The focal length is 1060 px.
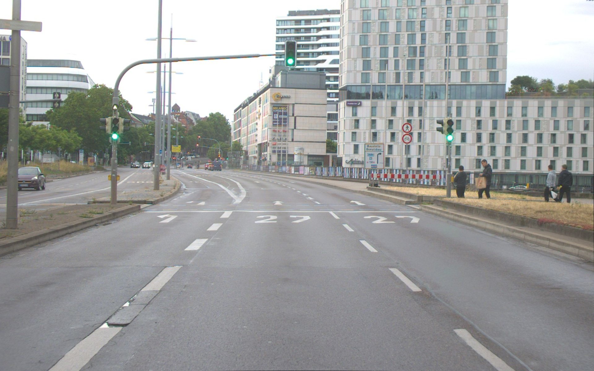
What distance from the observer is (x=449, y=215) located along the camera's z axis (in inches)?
1284

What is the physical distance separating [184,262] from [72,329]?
6883 mm

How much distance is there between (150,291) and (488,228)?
47.9 ft

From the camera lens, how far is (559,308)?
11849 mm

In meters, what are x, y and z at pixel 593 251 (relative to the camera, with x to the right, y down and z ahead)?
(4.89, 1.13, 17.39)

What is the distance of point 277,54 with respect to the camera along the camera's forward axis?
39169 mm

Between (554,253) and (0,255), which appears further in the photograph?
(554,253)

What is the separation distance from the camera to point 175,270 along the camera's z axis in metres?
16.1

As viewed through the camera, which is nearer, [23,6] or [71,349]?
[71,349]

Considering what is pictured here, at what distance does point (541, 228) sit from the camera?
74.9ft

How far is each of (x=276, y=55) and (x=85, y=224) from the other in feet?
51.9

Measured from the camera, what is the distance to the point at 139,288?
45.6 feet

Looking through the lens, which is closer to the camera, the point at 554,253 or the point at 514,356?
the point at 514,356

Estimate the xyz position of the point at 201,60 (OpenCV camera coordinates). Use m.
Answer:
(-3.42, -4.45, 39.01)

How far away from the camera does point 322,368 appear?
27.3ft

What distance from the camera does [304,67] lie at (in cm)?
3889

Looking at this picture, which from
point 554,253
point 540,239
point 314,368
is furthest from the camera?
point 540,239

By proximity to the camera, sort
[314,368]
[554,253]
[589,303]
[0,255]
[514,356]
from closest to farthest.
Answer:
[314,368]
[514,356]
[589,303]
[0,255]
[554,253]

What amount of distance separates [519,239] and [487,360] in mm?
14418

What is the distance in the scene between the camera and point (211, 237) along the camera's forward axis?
74.7 ft

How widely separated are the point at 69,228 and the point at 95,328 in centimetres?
1320

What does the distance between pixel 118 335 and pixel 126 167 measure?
29600mm

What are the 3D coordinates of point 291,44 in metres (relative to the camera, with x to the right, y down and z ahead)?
(-0.13, -4.97, 38.60)
